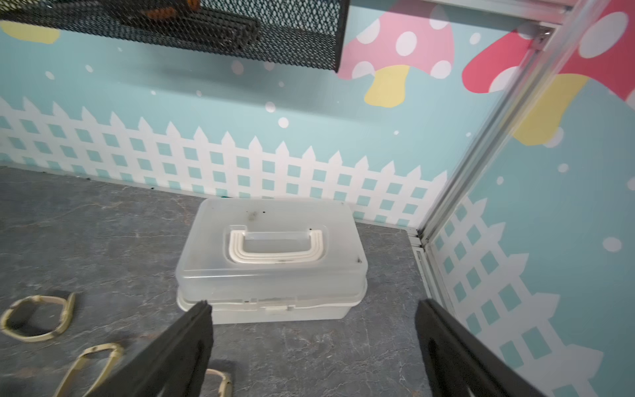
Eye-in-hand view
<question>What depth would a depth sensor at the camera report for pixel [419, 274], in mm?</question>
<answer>480</answer>
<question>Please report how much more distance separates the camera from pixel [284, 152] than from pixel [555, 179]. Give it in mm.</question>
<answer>189</answer>
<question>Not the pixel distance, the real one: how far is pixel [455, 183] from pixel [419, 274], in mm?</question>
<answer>209</answer>
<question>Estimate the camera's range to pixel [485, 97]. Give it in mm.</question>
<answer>418</answer>
